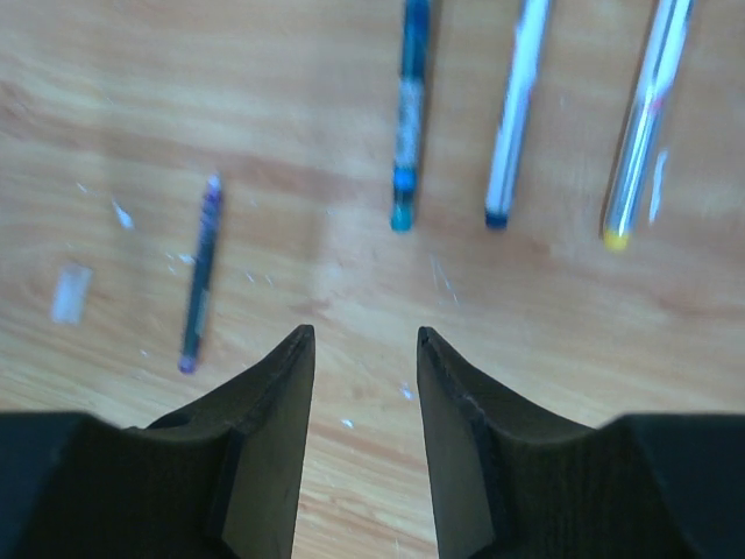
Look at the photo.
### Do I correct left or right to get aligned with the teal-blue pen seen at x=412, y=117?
Right

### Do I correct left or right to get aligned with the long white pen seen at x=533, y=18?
Right

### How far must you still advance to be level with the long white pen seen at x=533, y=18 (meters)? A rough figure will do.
0.08 meters

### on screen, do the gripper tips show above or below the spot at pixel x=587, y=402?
Above

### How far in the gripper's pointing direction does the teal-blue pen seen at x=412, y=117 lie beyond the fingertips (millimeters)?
77 millimeters

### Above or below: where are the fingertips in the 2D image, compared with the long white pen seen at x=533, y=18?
Below

